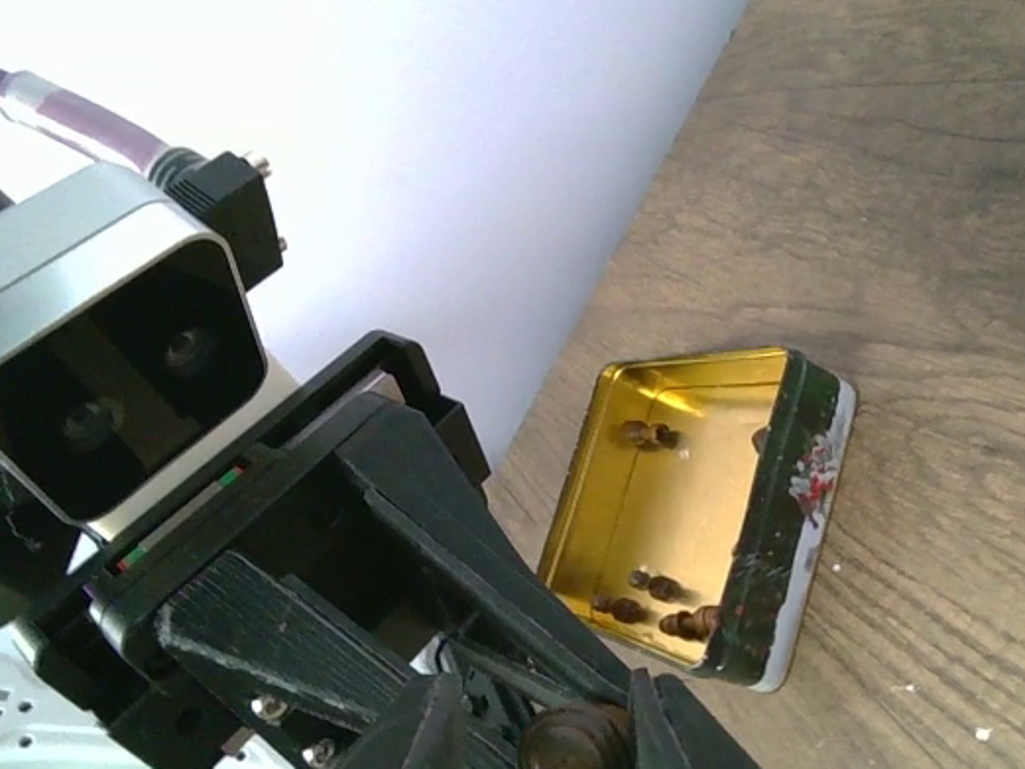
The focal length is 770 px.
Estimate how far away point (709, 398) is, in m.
0.499
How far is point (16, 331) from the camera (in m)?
0.097
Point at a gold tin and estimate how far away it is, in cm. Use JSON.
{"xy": [772, 557], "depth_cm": 37.4}
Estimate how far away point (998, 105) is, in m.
0.392
